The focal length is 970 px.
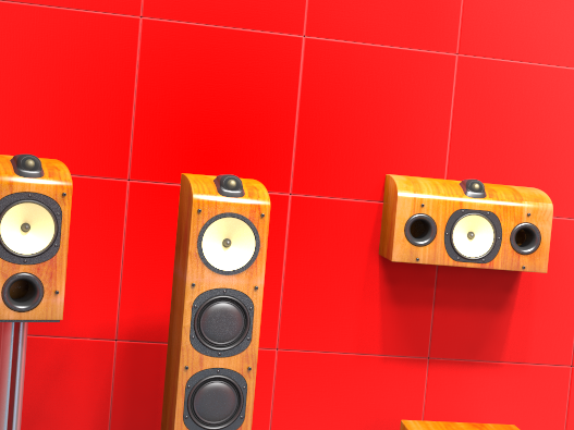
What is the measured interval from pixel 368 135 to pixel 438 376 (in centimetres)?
82

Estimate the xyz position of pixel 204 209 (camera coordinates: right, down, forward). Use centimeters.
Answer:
(-21, -1, 251)

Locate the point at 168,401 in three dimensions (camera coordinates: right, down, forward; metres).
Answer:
(-0.32, 0.50, 2.65)

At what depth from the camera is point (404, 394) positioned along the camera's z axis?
315 cm

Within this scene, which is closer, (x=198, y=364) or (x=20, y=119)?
(x=198, y=364)

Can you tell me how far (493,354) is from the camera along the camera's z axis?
3.16 meters

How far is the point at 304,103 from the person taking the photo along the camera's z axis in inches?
121

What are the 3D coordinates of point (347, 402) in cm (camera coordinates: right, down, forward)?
(20, 61, 313)

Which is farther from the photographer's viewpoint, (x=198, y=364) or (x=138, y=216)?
(x=138, y=216)

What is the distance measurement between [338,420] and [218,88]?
1.13 m

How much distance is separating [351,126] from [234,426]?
41.1 inches

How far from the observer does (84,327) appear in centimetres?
306

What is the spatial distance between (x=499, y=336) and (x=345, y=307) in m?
0.53

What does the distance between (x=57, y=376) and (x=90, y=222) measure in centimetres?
49

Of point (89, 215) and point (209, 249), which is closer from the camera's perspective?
point (209, 249)

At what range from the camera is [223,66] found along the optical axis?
9.99 ft

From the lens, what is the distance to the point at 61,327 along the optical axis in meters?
3.05

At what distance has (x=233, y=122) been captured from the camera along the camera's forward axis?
3.06 m

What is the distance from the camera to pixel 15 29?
9.81 ft

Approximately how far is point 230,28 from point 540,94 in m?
1.03

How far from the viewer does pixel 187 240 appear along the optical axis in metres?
2.52
